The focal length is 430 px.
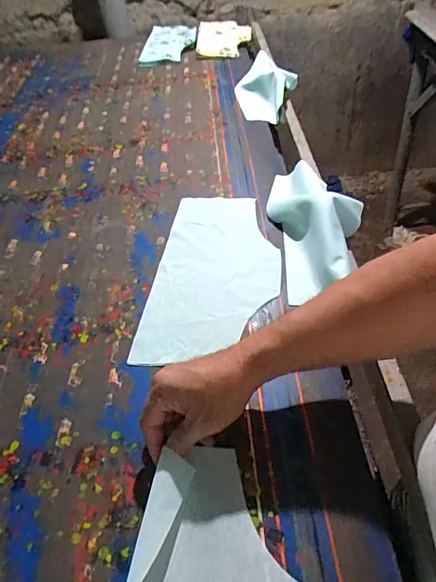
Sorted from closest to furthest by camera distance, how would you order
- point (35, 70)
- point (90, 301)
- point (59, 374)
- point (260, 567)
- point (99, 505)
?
point (260, 567), point (99, 505), point (59, 374), point (90, 301), point (35, 70)

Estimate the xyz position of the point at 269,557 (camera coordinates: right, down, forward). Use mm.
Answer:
(46, 239, 386)

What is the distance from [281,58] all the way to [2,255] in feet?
5.497

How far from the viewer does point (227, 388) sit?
412mm

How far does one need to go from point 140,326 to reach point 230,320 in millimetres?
121

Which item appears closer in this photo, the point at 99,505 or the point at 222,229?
the point at 99,505

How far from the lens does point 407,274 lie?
406 mm

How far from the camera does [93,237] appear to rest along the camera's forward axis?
0.711m

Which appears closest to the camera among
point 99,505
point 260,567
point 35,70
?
point 260,567

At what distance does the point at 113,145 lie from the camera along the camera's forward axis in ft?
3.044

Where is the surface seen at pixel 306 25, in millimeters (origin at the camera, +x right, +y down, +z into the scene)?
(398, -1200, 1935)

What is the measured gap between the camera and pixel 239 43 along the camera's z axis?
123.7cm

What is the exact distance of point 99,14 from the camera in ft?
5.766

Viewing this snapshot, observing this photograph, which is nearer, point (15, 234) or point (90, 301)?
point (90, 301)

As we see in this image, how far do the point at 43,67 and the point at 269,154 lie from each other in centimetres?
78.7

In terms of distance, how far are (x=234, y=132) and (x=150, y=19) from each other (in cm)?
128.1

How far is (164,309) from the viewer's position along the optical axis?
23.46 inches

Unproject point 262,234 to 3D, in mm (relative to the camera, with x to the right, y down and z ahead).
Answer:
(70, -90, 681)

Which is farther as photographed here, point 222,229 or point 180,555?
point 222,229

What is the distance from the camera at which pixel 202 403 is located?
408mm

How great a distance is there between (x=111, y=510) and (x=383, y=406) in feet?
0.982

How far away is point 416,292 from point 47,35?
207.9 cm

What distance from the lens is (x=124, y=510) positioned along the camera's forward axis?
425mm
